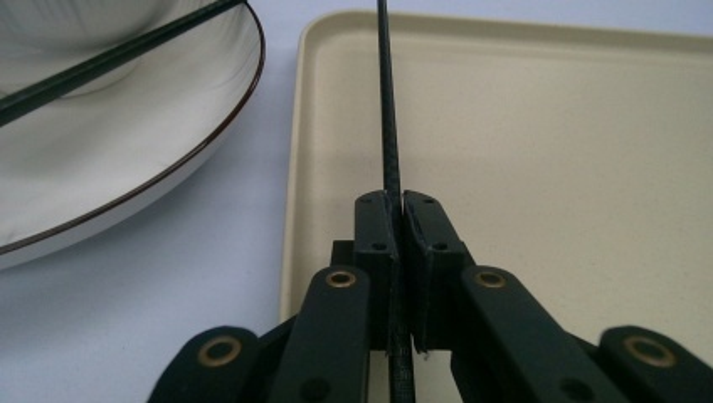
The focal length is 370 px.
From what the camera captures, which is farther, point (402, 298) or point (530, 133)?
point (530, 133)

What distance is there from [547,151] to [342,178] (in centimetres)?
9.5

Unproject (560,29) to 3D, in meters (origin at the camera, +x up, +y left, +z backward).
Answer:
(0.102, -0.120, -0.213)

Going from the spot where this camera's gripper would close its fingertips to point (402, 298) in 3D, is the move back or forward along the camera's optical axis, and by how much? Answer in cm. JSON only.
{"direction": "back", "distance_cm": 2.7}

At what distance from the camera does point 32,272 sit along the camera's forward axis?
0.108 meters

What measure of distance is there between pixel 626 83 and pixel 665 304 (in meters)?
0.138

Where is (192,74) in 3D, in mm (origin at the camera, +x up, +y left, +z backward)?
(56, 72, -159)

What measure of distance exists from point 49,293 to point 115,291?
18mm

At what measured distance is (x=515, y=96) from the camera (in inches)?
7.30

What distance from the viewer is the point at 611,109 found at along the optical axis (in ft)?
0.614

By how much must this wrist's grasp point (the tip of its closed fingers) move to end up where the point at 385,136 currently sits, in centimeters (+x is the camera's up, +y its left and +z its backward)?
(3.0, 0.0, -1.1)

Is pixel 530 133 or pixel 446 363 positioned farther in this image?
pixel 530 133

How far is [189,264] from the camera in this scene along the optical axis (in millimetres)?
115

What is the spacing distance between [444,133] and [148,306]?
0.428ft

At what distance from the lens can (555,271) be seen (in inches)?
4.97

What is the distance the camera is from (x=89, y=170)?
0.413 feet

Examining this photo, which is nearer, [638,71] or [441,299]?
[441,299]

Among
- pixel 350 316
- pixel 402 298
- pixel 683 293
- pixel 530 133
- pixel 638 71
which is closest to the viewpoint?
pixel 350 316

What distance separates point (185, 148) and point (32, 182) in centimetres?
4.9

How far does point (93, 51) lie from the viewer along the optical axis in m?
0.117

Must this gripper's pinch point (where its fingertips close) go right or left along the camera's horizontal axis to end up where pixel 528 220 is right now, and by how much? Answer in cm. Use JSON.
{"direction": "right", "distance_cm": 5.6}

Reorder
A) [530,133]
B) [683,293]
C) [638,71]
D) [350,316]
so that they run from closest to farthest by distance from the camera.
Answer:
1. [350,316]
2. [683,293]
3. [530,133]
4. [638,71]

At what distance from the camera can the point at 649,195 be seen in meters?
0.153

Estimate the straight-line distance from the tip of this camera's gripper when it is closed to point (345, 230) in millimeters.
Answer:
19

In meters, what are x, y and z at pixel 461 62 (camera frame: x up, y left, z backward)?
(0.076, -0.057, -0.199)

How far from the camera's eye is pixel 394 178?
10.8 cm
